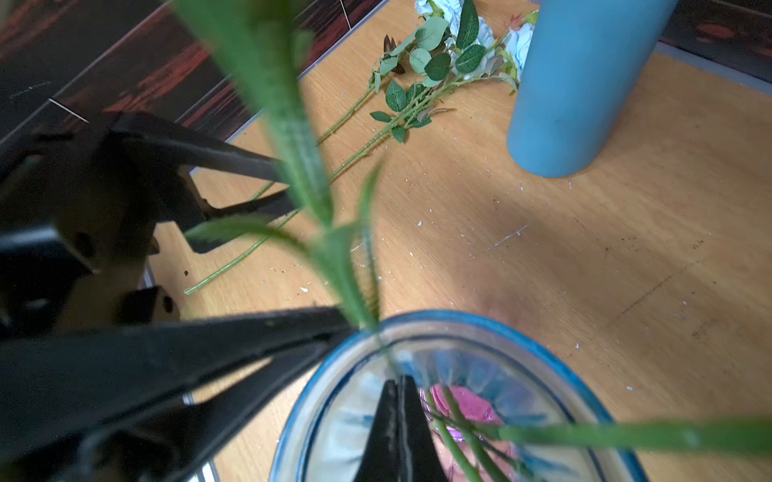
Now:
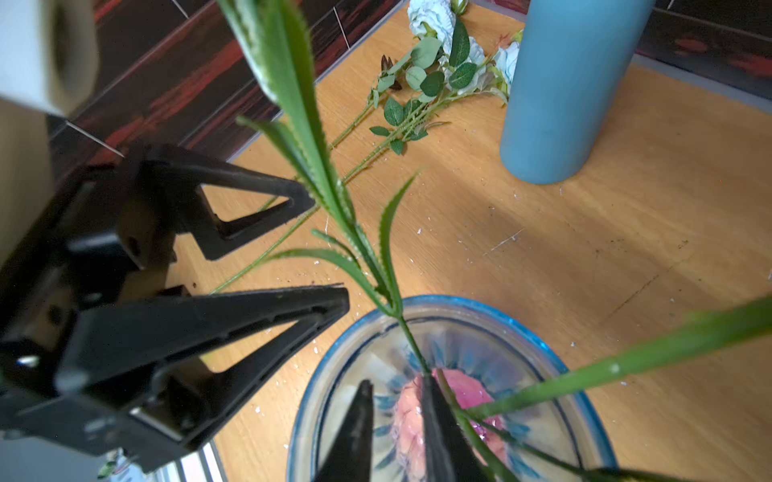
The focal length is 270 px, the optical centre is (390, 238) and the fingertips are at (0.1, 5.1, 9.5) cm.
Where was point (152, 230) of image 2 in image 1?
[117, 219]
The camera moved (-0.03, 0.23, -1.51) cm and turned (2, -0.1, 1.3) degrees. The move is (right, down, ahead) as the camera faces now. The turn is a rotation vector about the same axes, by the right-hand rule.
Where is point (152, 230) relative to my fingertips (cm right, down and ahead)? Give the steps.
Match in image 1: (117, 219)
Lens distortion: small
Corrected for the turn = (117, 219) rotated by (-2, 0.1, -1.3) degrees = (118, 235)
Shift in x = 118 - 152 = -34 px
Pixels from centre = 118 - 390 = -272 px
Depth = (focal length × move right - pixels from centre × move ahead) / shift = (270 × (-0.03) - (-272) × (-1.51)) / (-34) = (-8.1 - 410.72) / (-34) = -418.82 / (-34) = 12.3 cm
Right of the camera = (x - centre x) × depth / focal length = (152 - 390) × 12.3 / 270 = -10.8 cm
Down from the camera = (y - centre y) × depth / focal length = (230 - 238) × 12.3 / 270 = -0.4 cm
Offset = (right, down, depth) - fingertips = (-10.8, -0.4, 12.3) - (0.1, 5.1, 9.5) = (-10.9, -5.5, 2.8) cm
Would the fingertips close on that exact spot? no
